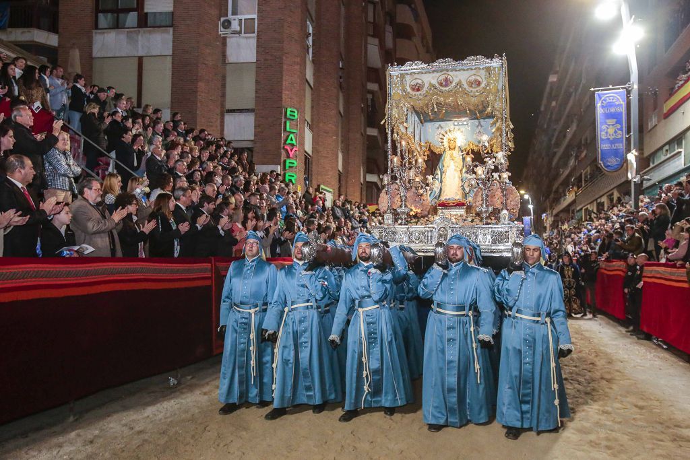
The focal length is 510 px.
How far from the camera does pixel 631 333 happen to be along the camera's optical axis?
39.6ft

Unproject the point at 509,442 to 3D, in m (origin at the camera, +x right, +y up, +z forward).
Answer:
(1.65, -2.12, 5.10)

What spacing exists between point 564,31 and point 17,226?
76404 millimetres

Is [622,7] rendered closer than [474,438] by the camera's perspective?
No

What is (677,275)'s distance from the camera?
8.59 meters

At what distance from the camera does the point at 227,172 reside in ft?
45.2

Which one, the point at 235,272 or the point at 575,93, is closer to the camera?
the point at 235,272

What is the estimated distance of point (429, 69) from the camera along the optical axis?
459 inches

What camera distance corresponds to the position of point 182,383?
286 inches

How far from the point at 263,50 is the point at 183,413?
18.5 metres

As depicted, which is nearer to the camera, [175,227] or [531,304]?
[531,304]

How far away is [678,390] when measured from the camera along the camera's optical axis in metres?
7.05

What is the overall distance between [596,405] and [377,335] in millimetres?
2921

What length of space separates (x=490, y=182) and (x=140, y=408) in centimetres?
790

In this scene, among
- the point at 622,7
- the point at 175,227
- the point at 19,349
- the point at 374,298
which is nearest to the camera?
the point at 19,349

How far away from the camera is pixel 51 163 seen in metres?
7.22

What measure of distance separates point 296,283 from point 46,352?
2.71 metres

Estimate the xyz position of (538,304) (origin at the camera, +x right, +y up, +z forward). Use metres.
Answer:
(2.06, -0.79, 5.46)

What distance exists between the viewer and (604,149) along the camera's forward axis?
63.6 feet

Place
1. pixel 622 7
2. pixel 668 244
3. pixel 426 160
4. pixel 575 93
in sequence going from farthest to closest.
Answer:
pixel 575 93, pixel 622 7, pixel 426 160, pixel 668 244

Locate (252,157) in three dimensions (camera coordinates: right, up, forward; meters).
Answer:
(-3.92, 3.08, 21.62)

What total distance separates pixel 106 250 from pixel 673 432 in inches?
271

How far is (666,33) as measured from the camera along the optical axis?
75.3 feet
